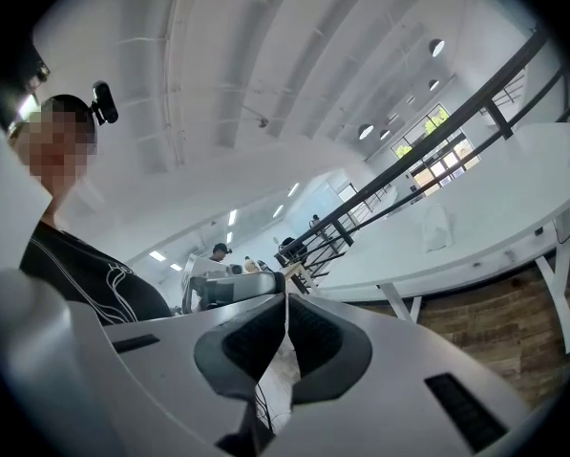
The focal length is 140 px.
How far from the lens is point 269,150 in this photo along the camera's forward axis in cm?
373.1

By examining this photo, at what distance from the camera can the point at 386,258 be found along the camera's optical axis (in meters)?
0.50

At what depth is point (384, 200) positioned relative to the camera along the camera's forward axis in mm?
5350

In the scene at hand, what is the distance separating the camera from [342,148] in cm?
565.2

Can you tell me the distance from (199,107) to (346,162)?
5.55 m

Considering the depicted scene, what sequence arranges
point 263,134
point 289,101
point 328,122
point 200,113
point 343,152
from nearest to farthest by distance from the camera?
point 200,113, point 289,101, point 263,134, point 328,122, point 343,152

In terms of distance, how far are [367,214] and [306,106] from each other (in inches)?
167.62

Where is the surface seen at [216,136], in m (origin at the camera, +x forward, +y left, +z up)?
(2.665, 1.507, 2.006)

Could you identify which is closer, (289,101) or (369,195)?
(369,195)

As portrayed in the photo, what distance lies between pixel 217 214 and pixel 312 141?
4290 millimetres

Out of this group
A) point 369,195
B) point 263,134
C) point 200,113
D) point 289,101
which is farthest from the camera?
point 263,134

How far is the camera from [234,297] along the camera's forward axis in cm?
15.2

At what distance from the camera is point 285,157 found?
3.96 meters

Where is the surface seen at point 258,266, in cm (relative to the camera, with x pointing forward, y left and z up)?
(590.8, 112.6, -158.7)

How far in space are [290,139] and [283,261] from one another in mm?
3888

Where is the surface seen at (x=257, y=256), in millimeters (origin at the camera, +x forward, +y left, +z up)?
(6488, 1272, -1294)

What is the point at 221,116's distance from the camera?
7.645 ft

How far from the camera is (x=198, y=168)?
270.3 cm

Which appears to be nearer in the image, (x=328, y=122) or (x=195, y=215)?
(x=195, y=215)

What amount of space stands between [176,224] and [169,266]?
4334 mm

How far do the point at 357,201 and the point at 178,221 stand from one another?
288.1 cm

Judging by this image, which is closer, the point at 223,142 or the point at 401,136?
the point at 223,142

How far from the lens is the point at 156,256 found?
3.57 metres
